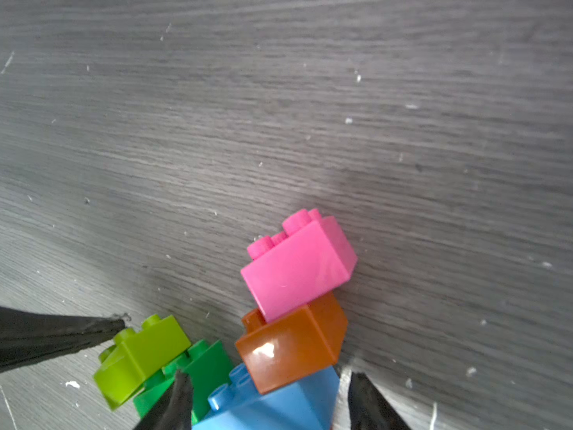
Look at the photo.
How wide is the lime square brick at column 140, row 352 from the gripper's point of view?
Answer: That'd be about 2.4 cm.
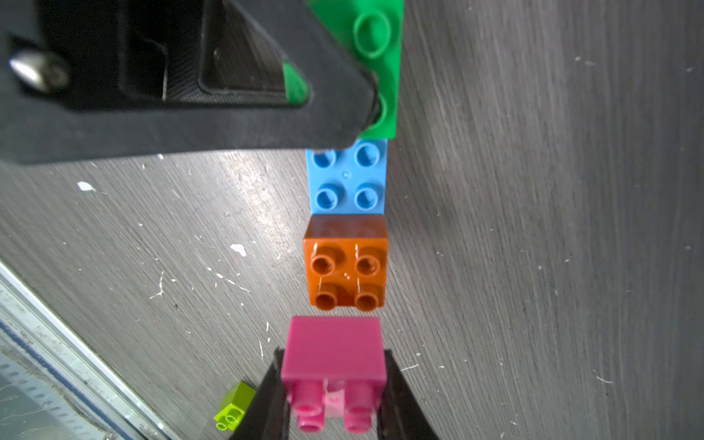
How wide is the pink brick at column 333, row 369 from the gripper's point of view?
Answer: That'd be about 3.0 cm.
